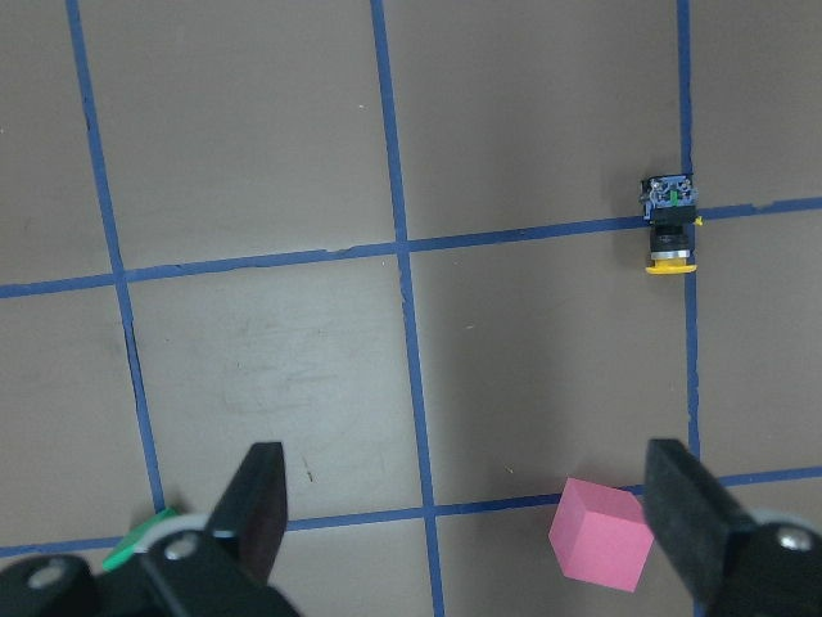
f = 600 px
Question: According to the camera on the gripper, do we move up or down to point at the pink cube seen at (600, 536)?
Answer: Down.

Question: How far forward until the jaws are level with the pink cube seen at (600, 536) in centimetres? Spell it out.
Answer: Twenty-eight centimetres.

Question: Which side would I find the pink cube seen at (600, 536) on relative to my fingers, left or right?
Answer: Right.

